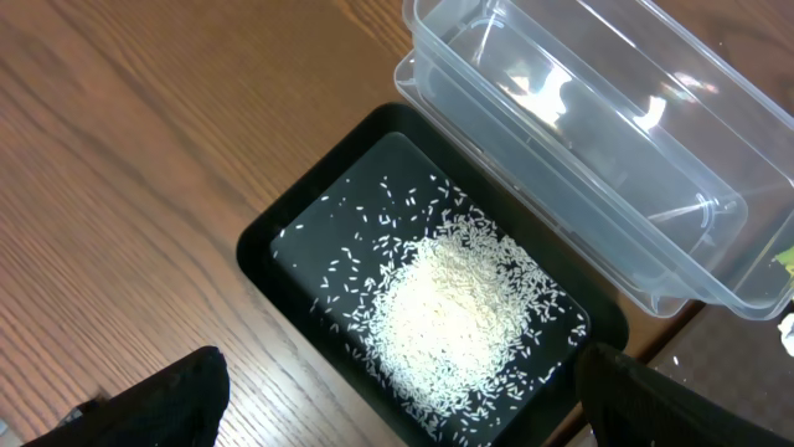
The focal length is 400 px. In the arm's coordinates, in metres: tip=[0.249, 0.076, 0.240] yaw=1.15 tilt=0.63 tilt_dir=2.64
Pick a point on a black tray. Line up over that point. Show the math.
Black tray: pixel (282, 261)
Going straight down, the gripper lands at: (380, 314)
Offset right in the image: about -0.083 m
Offset up in the image: about 0.043 m
Image right, in the arm's axes = (cos(yaw), sin(yaw)) = (cos(1.15), sin(1.15)) = (0.408, 0.913)
Image up, in the arm's axes = (-sin(yaw), cos(yaw)) = (-0.913, 0.408)
Move = offset right * image right + offset up * image up = -0.083 * (0.408, 0.913) + 0.043 * (-0.913, 0.408) = (-0.073, -0.058) m
New position = tip + move = (0.249, 0.076) + (-0.073, -0.058) = (0.176, 0.018) m
Length of the move = sqrt((-0.073)^2 + (-0.058)^2) = 0.093 m
Lined up to begin with (within 0.02 m)? 0.093 >= 0.02, so no
